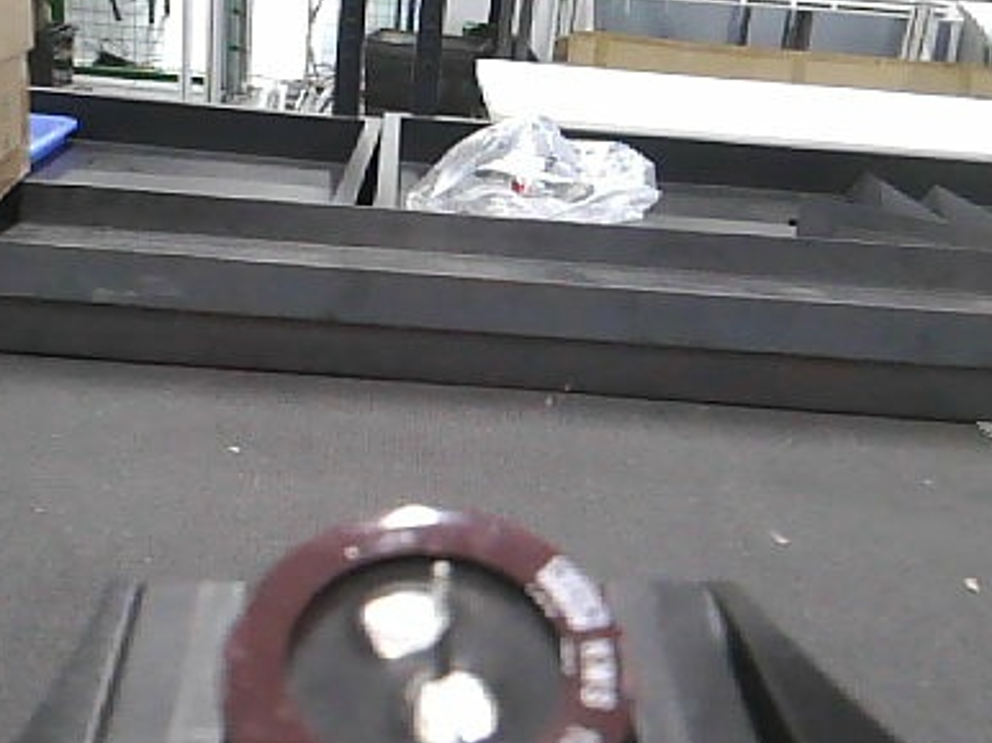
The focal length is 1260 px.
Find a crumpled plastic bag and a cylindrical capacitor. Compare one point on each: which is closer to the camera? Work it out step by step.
Crumpled plastic bag: at (530, 173), depth ~ 152.8 cm
Cylindrical capacitor: at (427, 713), depth ~ 8.8 cm
Compare the depths: 8.8 < 152.8
Closer: cylindrical capacitor
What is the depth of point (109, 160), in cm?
170.2
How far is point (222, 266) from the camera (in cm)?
79.5
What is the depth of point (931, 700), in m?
0.558
